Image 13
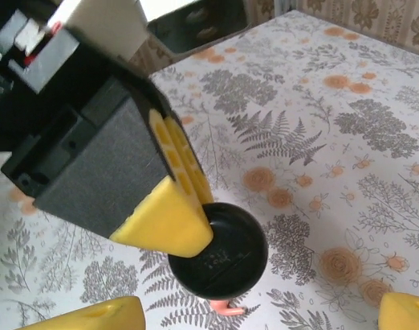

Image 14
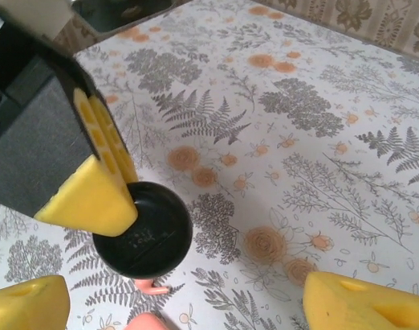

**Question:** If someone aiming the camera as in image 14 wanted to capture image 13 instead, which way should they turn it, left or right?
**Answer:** Left

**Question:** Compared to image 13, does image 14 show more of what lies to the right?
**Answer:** Yes

